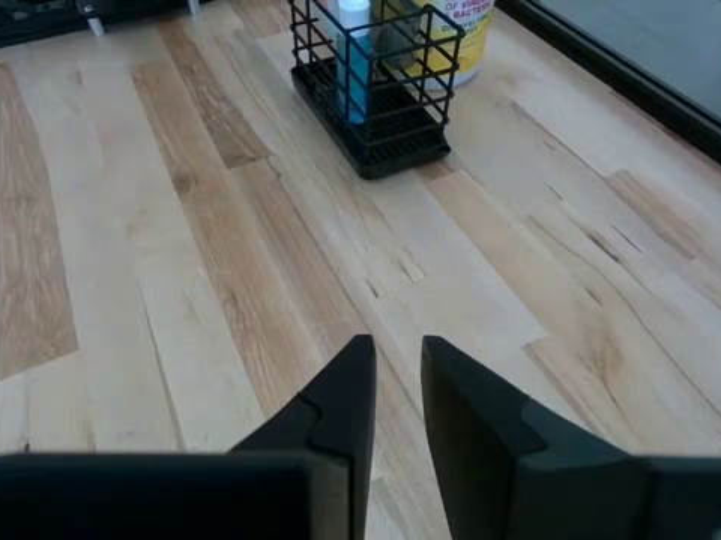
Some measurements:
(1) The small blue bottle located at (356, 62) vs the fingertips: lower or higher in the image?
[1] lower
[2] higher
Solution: 2
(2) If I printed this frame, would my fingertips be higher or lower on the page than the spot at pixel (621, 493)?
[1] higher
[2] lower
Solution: 1
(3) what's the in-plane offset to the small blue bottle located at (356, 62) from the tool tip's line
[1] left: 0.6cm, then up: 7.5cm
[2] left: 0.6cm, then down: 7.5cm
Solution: 1
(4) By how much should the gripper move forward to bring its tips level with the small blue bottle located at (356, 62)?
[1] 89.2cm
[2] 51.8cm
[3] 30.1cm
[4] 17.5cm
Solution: 3
